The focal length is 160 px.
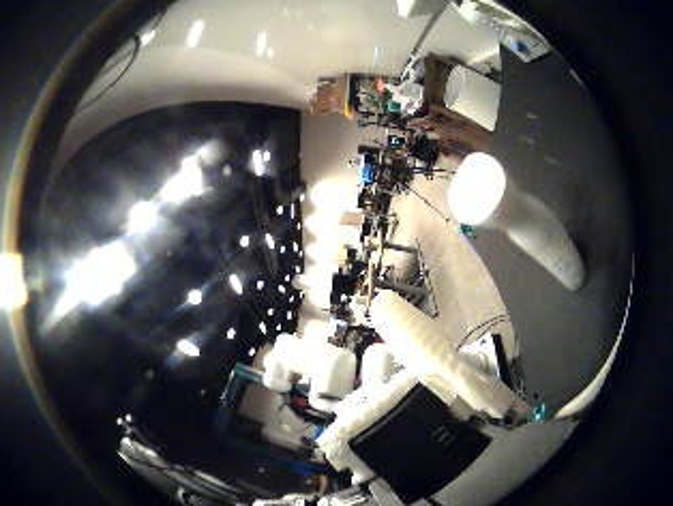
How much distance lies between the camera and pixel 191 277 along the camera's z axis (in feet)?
8.45

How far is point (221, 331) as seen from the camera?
346.9cm

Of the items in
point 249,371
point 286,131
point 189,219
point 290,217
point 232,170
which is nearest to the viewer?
point 249,371

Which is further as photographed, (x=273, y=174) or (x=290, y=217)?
(x=290, y=217)

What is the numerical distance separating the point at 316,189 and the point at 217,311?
5091 mm

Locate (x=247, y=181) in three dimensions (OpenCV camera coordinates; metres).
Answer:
(-2.220, -1.783, 3.517)

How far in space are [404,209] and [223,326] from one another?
5478 millimetres

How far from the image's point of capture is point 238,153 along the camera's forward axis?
2999 mm

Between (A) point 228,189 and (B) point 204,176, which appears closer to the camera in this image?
(B) point 204,176

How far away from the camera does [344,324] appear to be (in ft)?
8.76

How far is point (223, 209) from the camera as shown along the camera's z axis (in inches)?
121.77

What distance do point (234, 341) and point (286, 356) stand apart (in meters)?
5.17

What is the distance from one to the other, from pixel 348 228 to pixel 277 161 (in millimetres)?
3428

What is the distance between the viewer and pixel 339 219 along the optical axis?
5.96 meters

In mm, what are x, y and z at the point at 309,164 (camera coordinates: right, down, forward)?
(-966, -3201, 5333)

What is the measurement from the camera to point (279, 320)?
21.397 ft

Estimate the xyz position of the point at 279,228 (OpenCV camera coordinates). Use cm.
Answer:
(-196.5, -84.9, 540.2)

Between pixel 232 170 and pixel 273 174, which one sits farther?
pixel 273 174

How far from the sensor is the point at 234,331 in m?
3.93

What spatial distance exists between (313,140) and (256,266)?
4562mm

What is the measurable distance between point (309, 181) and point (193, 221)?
14.048 ft

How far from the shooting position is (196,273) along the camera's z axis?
8.760 feet

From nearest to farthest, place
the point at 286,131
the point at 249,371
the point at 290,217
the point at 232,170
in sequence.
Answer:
the point at 249,371 → the point at 232,170 → the point at 286,131 → the point at 290,217
